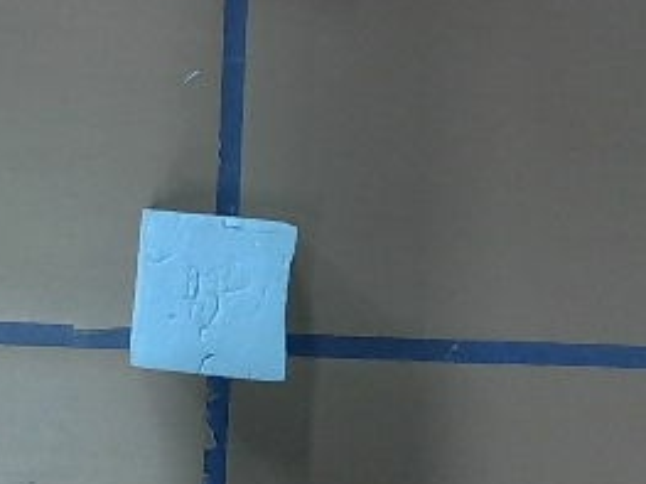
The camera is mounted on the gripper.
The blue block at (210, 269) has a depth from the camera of 428 mm.
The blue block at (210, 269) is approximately 57 mm in width.
